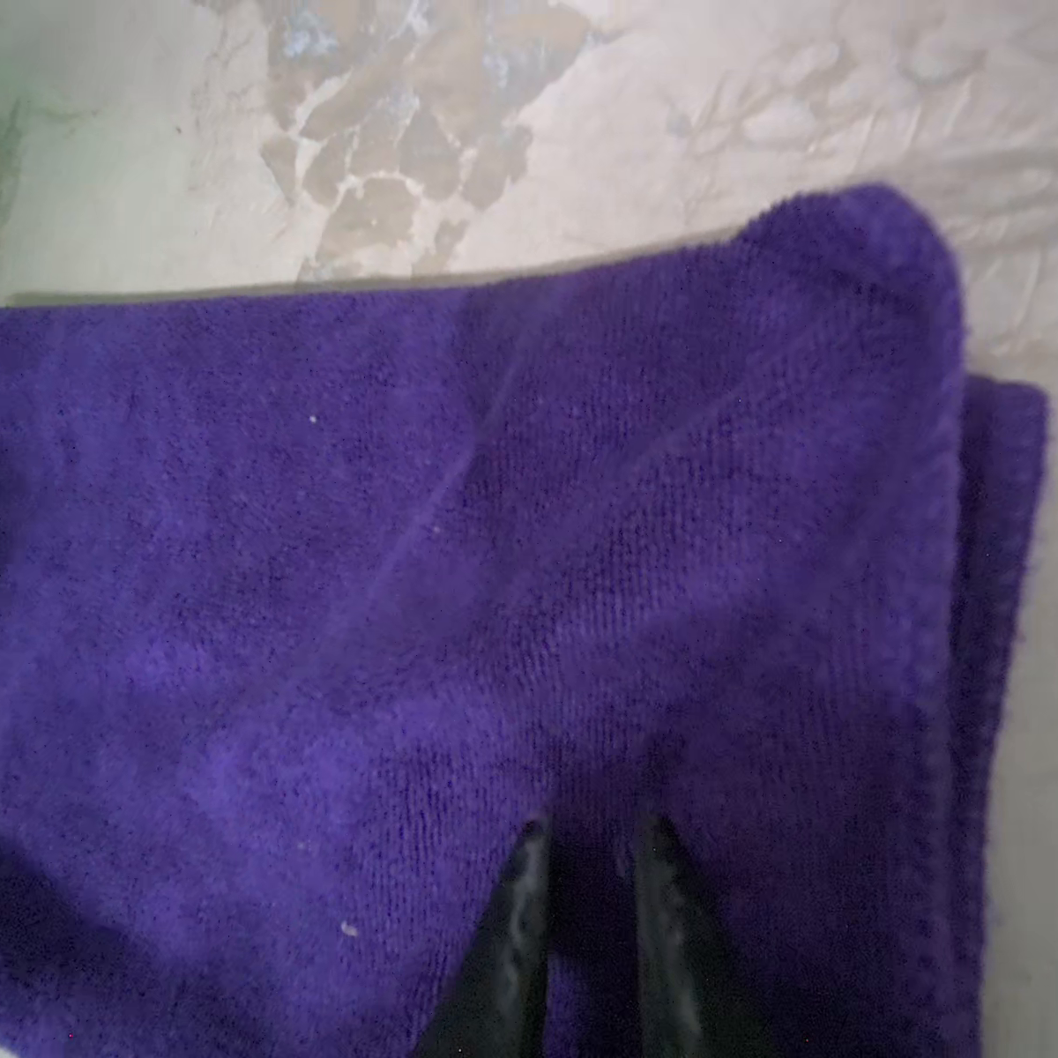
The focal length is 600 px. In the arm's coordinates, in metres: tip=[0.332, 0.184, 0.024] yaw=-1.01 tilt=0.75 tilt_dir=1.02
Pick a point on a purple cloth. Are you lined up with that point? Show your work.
Purple cloth: at (366, 575)
Where the gripper would land, going straight down: (589, 860)
Offset right in the image ~ -0.048 m
Offset up in the image ~ 0.044 m
Image right, in the arm's axes = (cos(yaw), sin(yaw)) = (cos(-1.01), sin(-1.01)) = (0.532, -0.847)
Image up, in the arm's axes = (-sin(yaw), cos(yaw)) = (0.847, 0.532)
Move = offset right * image right + offset up * image up = -0.048 * (0.532, -0.847) + 0.044 * (0.847, 0.532) = (0.012, 0.064) m
Target = tip + move = (0.332, 0.184) + (0.012, 0.064) = (0.344, 0.248) m
Distance to move = sqrt(0.012**2 + 0.064**2) = 0.065 m
Lined up (within 0.02 m)? 0.065 >= 0.02, so no
